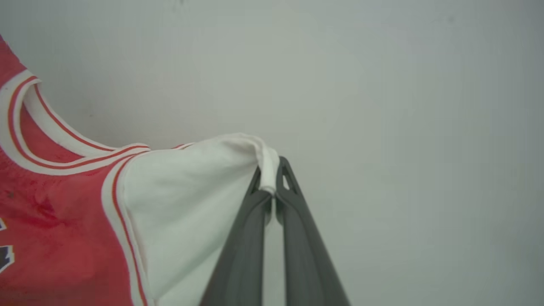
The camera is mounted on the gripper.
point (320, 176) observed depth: 36.2 centimetres
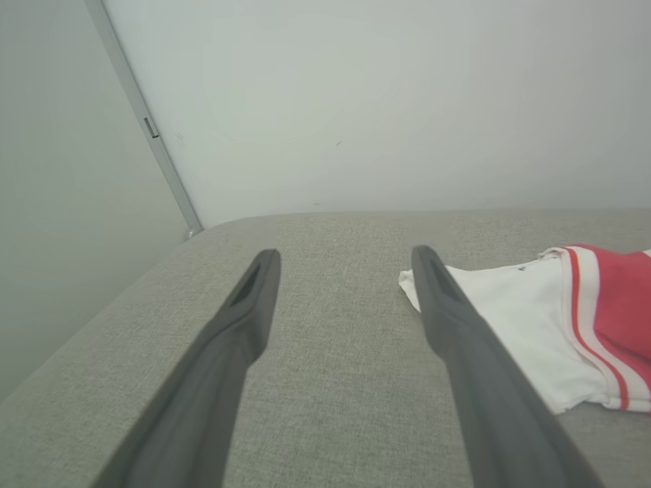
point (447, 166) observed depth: 50.3 centimetres
